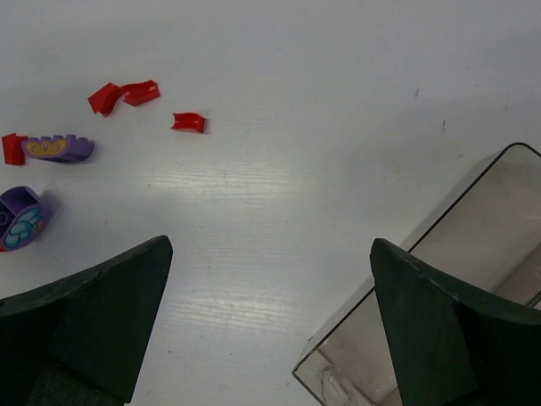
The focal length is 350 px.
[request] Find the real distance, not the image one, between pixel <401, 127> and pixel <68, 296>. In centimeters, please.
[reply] Straight-line distance, pixel <401, 127> to pixel <68, 296>: 28.8 cm.
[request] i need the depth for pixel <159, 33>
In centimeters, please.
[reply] From the lens, pixel <159, 33> is about 36.8 cm away.
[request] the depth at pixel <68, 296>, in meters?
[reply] The estimated depth of pixel <68, 296> from the camera is 0.084 m.
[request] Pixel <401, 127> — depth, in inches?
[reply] Pixel <401, 127> sits 12.0 in from the camera.
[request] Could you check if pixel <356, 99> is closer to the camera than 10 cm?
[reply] nope
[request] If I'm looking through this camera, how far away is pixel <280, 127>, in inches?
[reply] The camera sees pixel <280, 127> at a depth of 13.0 in.
